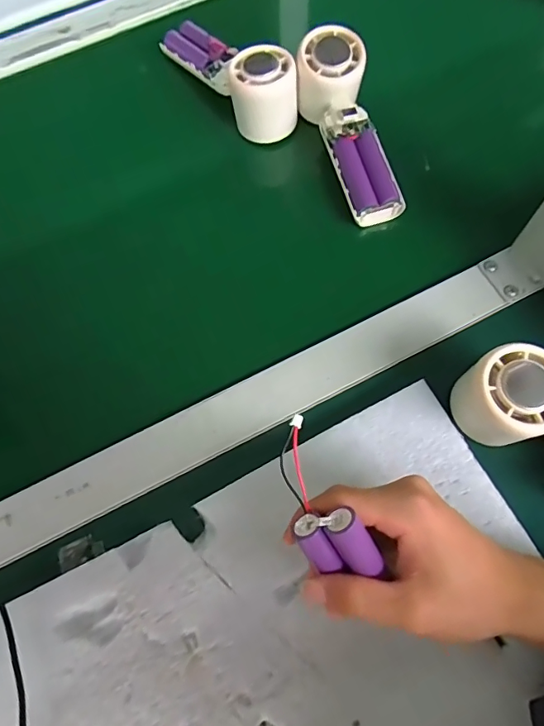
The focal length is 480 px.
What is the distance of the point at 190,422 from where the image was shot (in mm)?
345

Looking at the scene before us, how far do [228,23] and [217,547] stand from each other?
1.827ft

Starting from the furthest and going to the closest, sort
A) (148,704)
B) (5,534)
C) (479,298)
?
(479,298) > (5,534) > (148,704)

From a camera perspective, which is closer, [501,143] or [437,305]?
[437,305]

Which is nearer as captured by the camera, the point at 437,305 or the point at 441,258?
the point at 437,305

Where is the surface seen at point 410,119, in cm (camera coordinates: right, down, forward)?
(21.7, -38.1, 74.7)

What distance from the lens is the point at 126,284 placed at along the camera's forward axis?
512 mm

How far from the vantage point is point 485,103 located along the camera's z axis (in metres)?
0.667

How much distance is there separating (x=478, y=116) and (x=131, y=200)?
509 millimetres

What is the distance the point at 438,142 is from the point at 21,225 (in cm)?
60.1

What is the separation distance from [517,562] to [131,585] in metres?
0.226

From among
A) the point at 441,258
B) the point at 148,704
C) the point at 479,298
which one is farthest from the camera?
the point at 441,258

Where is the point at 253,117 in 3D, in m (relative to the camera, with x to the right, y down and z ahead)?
(-0.016, -0.210, 0.407)

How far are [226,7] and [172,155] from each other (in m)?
0.186

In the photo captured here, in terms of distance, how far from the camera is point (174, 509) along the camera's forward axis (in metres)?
0.324

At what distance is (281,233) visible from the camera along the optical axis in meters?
0.497

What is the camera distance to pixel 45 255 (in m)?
0.491

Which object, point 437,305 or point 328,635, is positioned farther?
point 437,305

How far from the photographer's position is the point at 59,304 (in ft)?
1.609

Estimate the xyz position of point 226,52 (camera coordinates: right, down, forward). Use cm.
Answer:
(-4.1, -28.1, 43.1)

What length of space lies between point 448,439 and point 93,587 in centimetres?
24.5

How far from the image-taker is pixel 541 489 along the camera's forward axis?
1.010 feet

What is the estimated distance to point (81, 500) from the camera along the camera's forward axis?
1.064ft
